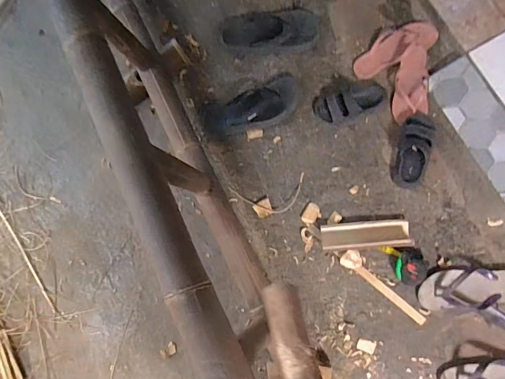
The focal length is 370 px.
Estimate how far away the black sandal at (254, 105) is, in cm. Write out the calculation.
Edges: (205, 129), (297, 90)
True span ~ 29.8 cm
Span in pixels = sqrt((297 - 205)**2 + (129 - 90)**2) = 100 px
Distance = focal length * true span / span in pixels = 370 * 29.8 / 100 = 110.3 cm
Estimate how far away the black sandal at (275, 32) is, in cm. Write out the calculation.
Edges: (219, 32), (319, 28)
True span ~ 29.3 cm
Span in pixels = sqrt((319 - 219)**2 + (32 - 28)**2) = 100 px
Distance = focal length * true span / span in pixels = 370 * 29.3 / 100 = 108.4 cm
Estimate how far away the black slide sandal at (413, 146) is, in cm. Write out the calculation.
Edges: (420, 114), (404, 187)
True span ~ 19.7 cm
Span in pixels = sqrt((420 - 404)**2 + (187 - 114)**2) = 75 px
Distance = focal length * true span / span in pixels = 370 * 19.7 / 75 = 97.2 cm
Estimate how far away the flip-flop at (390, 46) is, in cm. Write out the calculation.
Edges: (352, 67), (435, 26)
True span ~ 25.9 cm
Span in pixels = sqrt((435 - 352)**2 + (67 - 26)**2) = 93 px
Distance = focal length * true span / span in pixels = 370 * 25.9 / 93 = 103.0 cm
